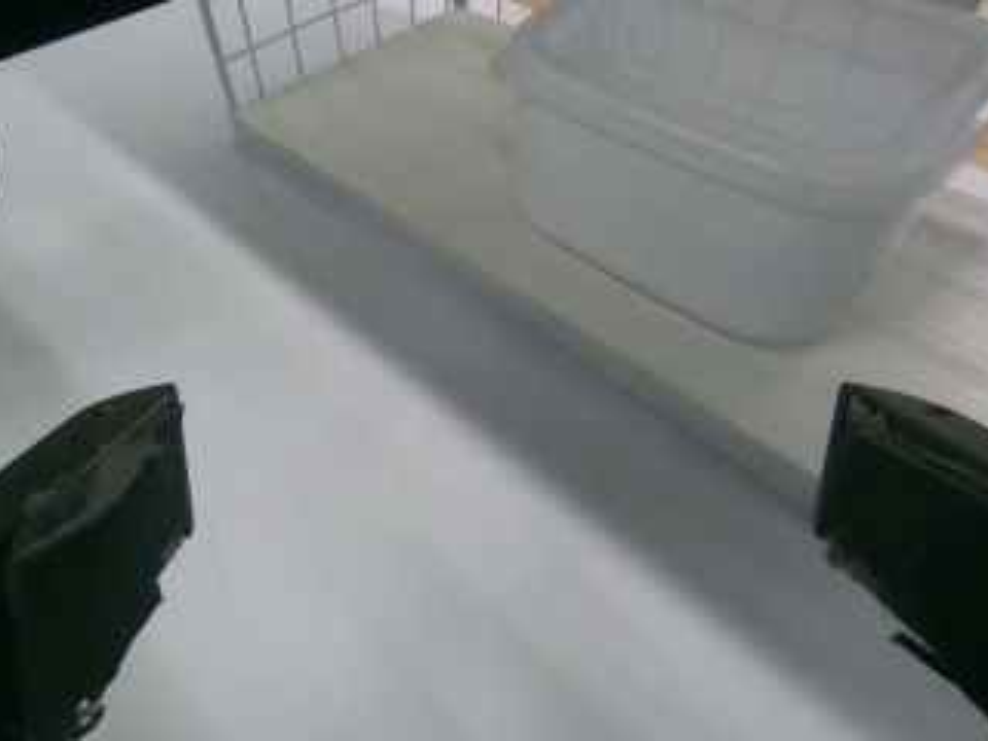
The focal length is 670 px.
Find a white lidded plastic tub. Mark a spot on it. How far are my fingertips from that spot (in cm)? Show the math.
Where the fingertips would meet: pixel (496, 409), depth ≈ 11.2 cm
White lidded plastic tub: pixel (748, 152), depth ≈ 16.2 cm
Forward = object depth - fingertip depth = 16.2 - 11.2 = 5.0 cm
Right of the fingertips ≈ 6.5 cm
Down from the fingertips ≈ -5.9 cm
Distance = sqrt(forward^2 + right^2 + down^2) = sqrt(5.0^2 + 6.5^2 + (-5.9)^2) = 10.1 cm
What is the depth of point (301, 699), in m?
0.160
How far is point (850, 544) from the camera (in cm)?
8.5
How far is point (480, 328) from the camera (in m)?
0.235
